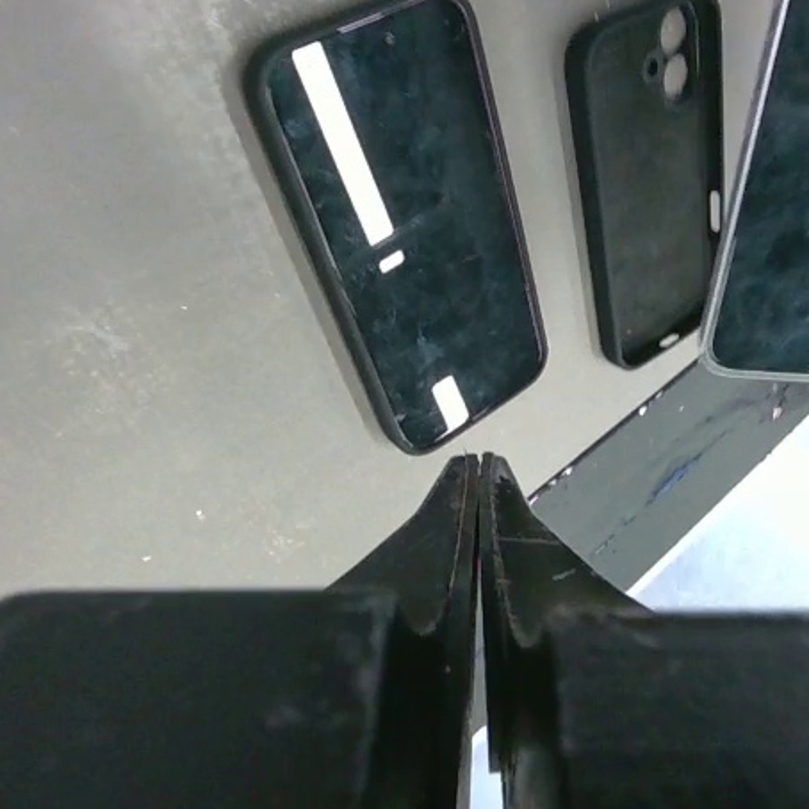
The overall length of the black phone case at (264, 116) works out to 15.0 centimeters.
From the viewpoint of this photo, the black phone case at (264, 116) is 18.7 centimeters away.
